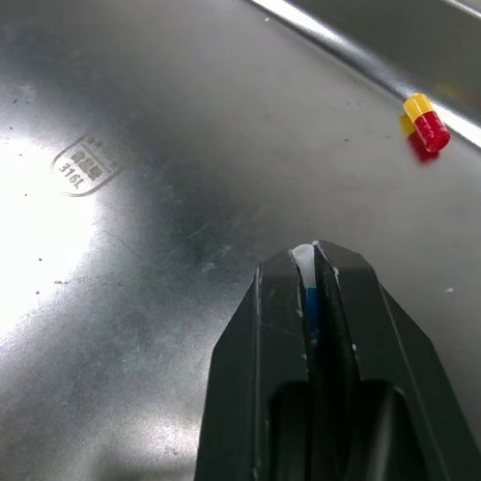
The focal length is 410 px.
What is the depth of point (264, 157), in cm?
12.0
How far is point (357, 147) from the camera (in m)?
0.122
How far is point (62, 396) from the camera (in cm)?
9.2
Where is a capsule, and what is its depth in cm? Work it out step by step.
Pixel: (429, 128)
Edge pixels: (412, 95), (442, 149)
Apparent span = sqrt((442 - 412)^2 + (149 - 95)^2) = 62 px
Physical span ≈ 1.9 cm
Depth = focal length * physical span / apparent span = 410 * 1.9 / 62 = 12.6 cm
